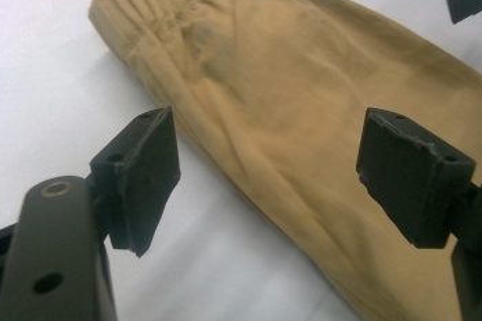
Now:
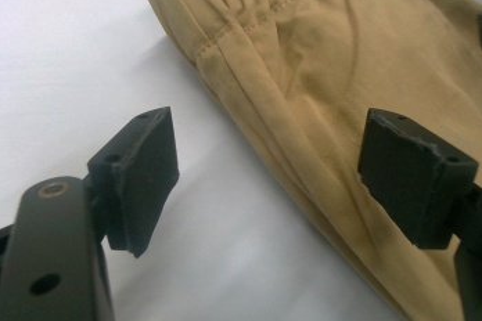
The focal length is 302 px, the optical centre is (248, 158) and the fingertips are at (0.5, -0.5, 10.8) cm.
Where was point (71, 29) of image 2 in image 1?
[38, 48]
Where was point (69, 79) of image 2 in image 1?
[37, 85]
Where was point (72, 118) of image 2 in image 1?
[39, 113]
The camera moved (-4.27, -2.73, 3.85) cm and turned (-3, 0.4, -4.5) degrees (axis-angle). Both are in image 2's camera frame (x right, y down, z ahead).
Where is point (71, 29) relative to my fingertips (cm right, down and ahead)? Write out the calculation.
Same point in image 1: (38, 48)
Lens distortion: small
With the camera's turn undone = (38, 48) rotated by (3, -0.4, 4.5) degrees = (40, 12)
Parallax in x = 40 - 71 = -31 px
Pixels from centre = 40 - 248 = -208 px
Depth = (focal length * move right - pixels from centre * move ahead) / parallax = (302 * (-4.27) - (-208) * 3.85) / (-31) = (-1289.54 - (-800.8)) / (-31) = -488.74 / (-31) = 15.8 cm
Right of the camera = (x - centre x) * depth / focal length = (71 - 248) * 15.8 / 302 = -9.3 cm
Down from the camera = (y - centre y) * depth / focal length = (29 - 158) * 15.8 / 302 = -6.7 cm
Offset = (right, down, depth) - fingertips = (-9.3, -6.7, 15.8) - (0.5, -0.5, 10.8) = (-9.8, -6.2, 5.0) cm
Would the fingertips close on that exact spot? no
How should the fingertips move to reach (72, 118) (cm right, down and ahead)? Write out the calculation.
Same point in image 1: (39, 113)
Lens distortion: small
With the camera's turn undone = (39, 113) rotated by (3, -0.4, 4.5) degrees = (38, 80)
Parallax in y = 80 - 118 = -38 px
Pixels from centre = 80 - 158 = -78 px
Depth = (focal length * move down - pixels from centre * move ahead) / parallax = (302 * (-2.73) - (-78) * 3.85) / (-38) = (-824.46 - (-300.3)) / (-38) = -524.16 / (-38) = 13.8 cm
Right of the camera = (x - centre x) * depth / focal length = (72 - 248) * 13.8 / 302 = -8.0 cm
Down from the camera = (y - centre y) * depth / focal length = (118 - 158) * 13.8 / 302 = -1.8 cm
Offset = (right, down, depth) - fingertips = (-8.0, -1.8, 13.8) - (0.5, -0.5, 10.8) = (-8.5, -1.3, 3.0) cm
Would the fingertips close on that exact spot? no
